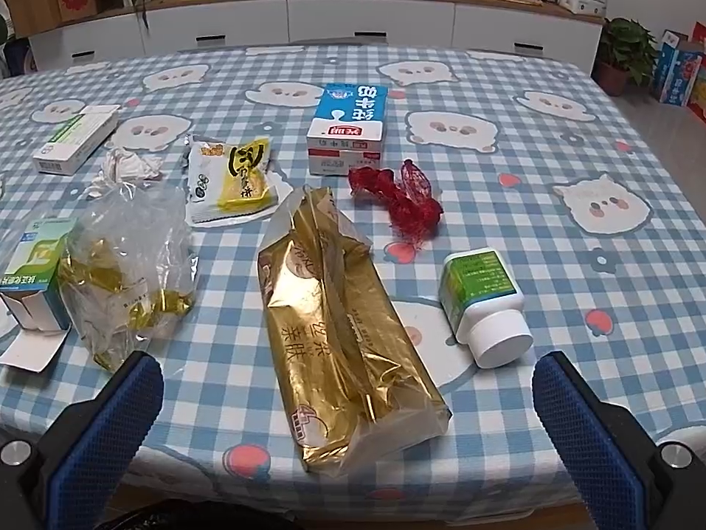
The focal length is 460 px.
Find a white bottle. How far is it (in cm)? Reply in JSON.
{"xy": [482, 302], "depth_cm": 25.5}
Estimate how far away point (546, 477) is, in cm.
21.9
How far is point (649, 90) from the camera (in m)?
1.74
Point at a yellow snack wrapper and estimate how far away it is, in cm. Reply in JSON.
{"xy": [359, 391], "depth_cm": 21.4}
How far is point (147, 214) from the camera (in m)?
0.29
